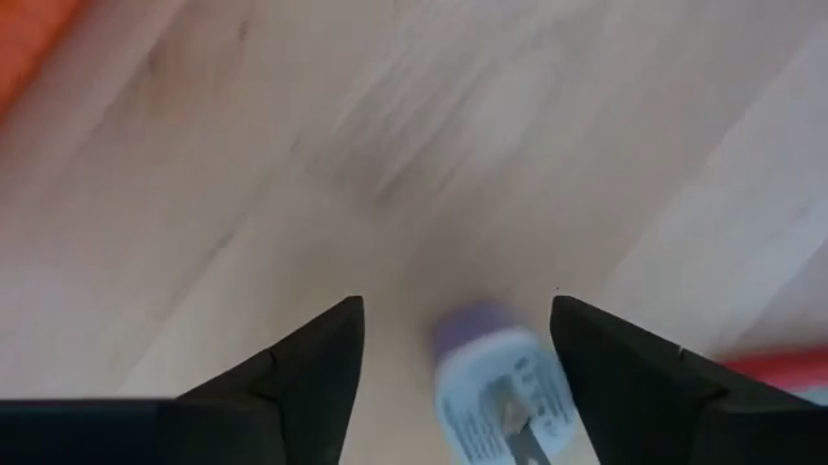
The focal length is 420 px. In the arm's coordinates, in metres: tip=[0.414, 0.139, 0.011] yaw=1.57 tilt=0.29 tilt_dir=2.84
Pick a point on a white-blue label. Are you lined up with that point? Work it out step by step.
White-blue label: pixel (498, 393)
Going straight down, the gripper lands at: (449, 300)
Gap right in the image ≈ 0.014 m
Gap up in the image ≈ -0.028 m
Image right, in the arm's axes = (cos(yaw), sin(yaw)) = (cos(1.57), sin(1.57)) = (0.001, 1.000)
Image up, in the arm's axes = (-sin(yaw), cos(yaw)) = (-1.000, 0.001)
Move = gap right · image right + gap up · image up = 0.014 · (0.001, 1.000) + (-0.028) · (-1.000, 0.001) = (0.028, 0.014) m
Target = tip + move = (0.414, 0.139) + (0.028, 0.014) = (0.442, 0.153) m
Length of the move = √(0.028² + 0.014²) = 0.031 m
Lined up (within 0.02 m)? 0.031 ≥ 0.02, so no
